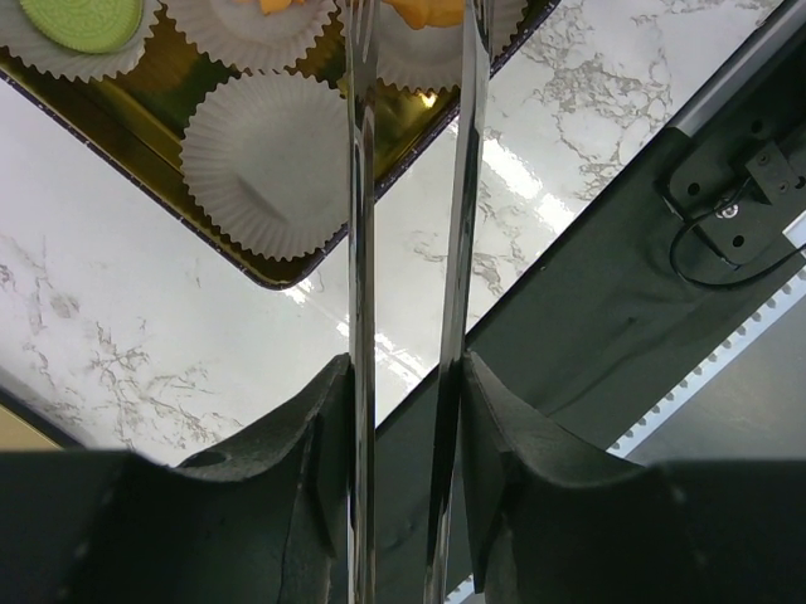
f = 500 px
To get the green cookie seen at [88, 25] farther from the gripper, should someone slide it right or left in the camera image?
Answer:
left
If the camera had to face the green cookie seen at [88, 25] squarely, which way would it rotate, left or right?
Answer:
left
